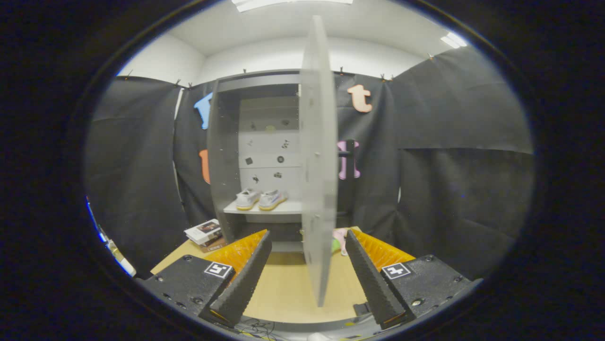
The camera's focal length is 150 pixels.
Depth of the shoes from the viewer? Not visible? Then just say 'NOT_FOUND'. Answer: Approximately 0.599 metres.
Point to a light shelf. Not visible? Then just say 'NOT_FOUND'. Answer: [288, 207]
